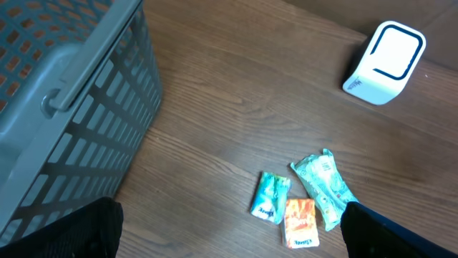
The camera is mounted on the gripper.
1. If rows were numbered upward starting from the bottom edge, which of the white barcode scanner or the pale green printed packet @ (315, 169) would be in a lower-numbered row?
the pale green printed packet
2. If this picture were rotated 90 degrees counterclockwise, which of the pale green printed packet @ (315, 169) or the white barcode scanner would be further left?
the white barcode scanner
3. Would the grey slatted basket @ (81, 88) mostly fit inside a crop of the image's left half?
yes
